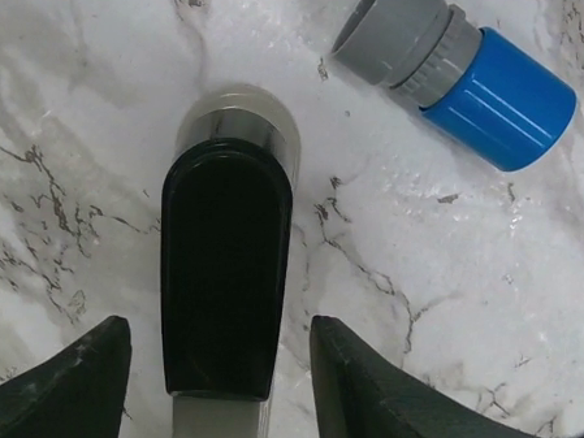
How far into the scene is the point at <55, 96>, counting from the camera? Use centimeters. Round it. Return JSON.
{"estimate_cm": 16}
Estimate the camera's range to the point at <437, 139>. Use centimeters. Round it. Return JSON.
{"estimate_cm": 18}
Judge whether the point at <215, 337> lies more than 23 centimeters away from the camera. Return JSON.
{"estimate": false}
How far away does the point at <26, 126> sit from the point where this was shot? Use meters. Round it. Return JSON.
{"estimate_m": 0.16}
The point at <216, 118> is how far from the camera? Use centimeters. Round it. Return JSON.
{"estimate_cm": 13}
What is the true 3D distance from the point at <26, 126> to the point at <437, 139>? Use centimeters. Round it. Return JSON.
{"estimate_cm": 12}
